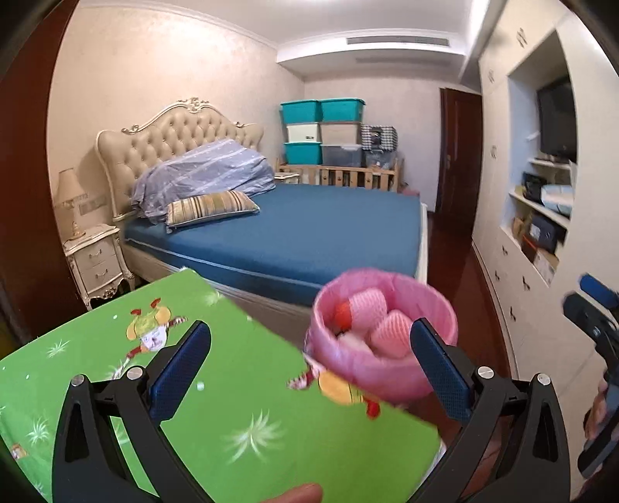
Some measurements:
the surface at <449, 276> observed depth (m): 1.85
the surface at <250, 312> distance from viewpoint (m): 0.99
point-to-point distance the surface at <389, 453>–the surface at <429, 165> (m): 3.95
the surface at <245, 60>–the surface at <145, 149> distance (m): 1.91
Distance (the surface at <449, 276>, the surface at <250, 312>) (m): 1.72
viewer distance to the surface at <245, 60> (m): 2.26
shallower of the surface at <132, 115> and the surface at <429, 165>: surface at <132, 115>
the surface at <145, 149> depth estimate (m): 1.48
